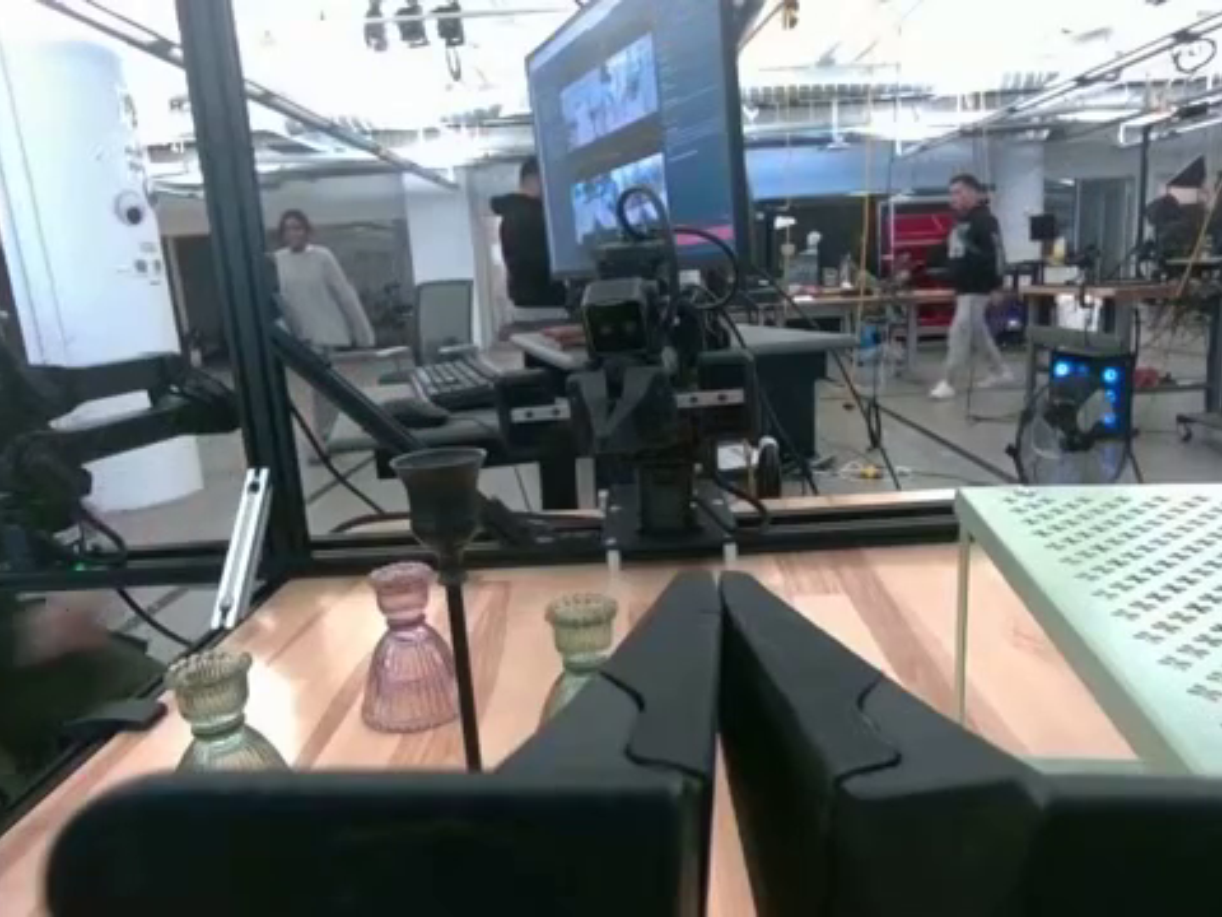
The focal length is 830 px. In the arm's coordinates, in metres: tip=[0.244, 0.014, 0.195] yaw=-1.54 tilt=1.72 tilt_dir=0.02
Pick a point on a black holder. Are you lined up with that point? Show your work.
Black holder: pixel (436, 472)
Going straight down, the gripper lands: below the image
Gap right in the image ~ -0.076 m
Gap up in the image ~ 0.157 m
Image right, in the arm's axes = (cos(yaw), sin(yaw)) = (cos(-1.54), sin(-1.54)) = (0.031, -1.000)
Image up, in the arm's axes = (-sin(yaw), cos(yaw)) = (1.000, 0.031)
Move = gap right * image right + gap up * image up = -0.076 * (0.031, -1.000) + 0.157 * (1.000, 0.031) = (0.155, 0.081) m
Target = tip + move = (0.244, 0.014) + (0.155, 0.081) = (0.399, 0.095) m
Distance to move = sqrt(0.155**2 + 0.081**2) = 0.175 m
Lined up (within 0.02 m)? 0.175 >= 0.02, so no
